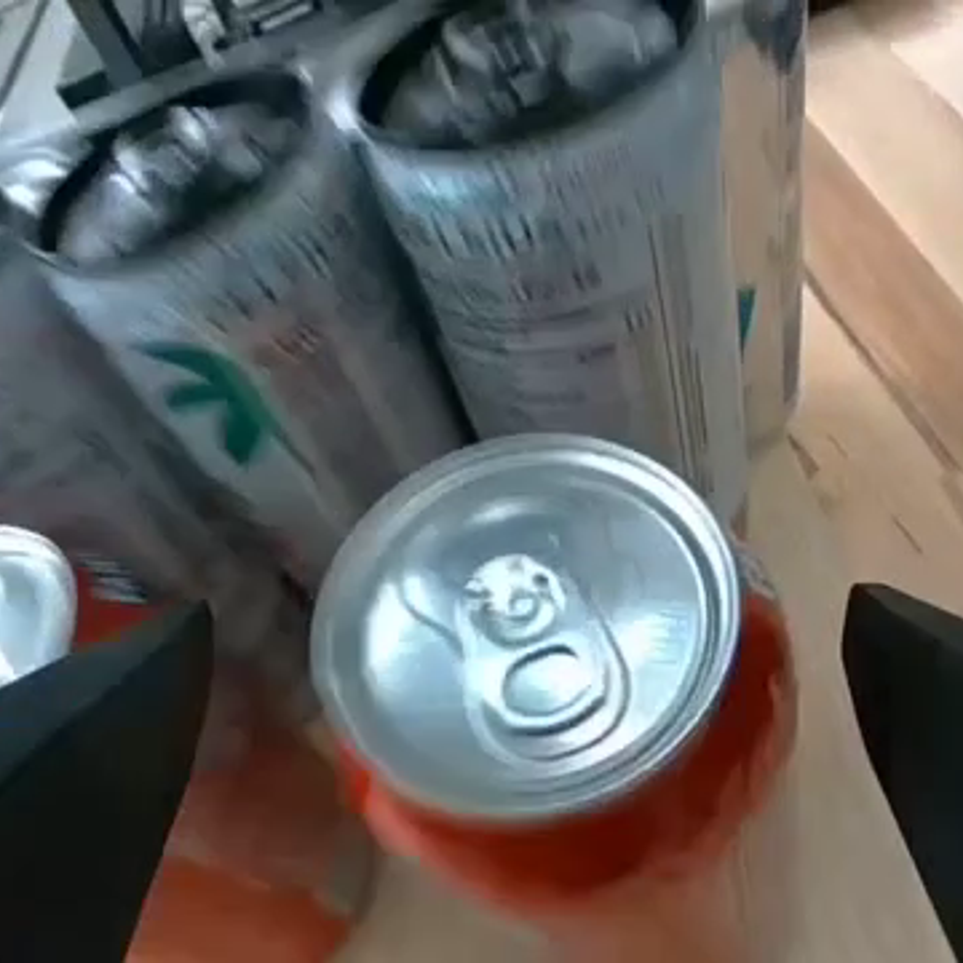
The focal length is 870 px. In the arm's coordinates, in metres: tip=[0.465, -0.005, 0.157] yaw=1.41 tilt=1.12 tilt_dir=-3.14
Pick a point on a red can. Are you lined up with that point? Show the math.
Red can: pixel (530, 643)
Where the gripper would land, going straight down: (505, 639)
Error right in the picture ≈ 0.003 m
Error up in the picture ≈ -0.001 m
Picture right, in the arm's axes = (cos(yaw), sin(yaw)) = (cos(1.41), sin(1.41)) = (0.160, 0.987)
Picture up, in the arm's axes = (-sin(yaw), cos(yaw)) = (-0.987, 0.160)
Move = error right × picture right + error up × picture up = 0.003 × (0.160, 0.987) + (-0.001) × (-0.987, 0.160) = (0.001, 0.003) m
Target = tip + move = (0.465, -0.005) + (0.001, 0.003) = (0.466, -0.002) m
Distance to move = √(0.001² + 0.003²) = 0.003 m
Lined up (within 0.02 m)? 0.003 < 0.02, so yes
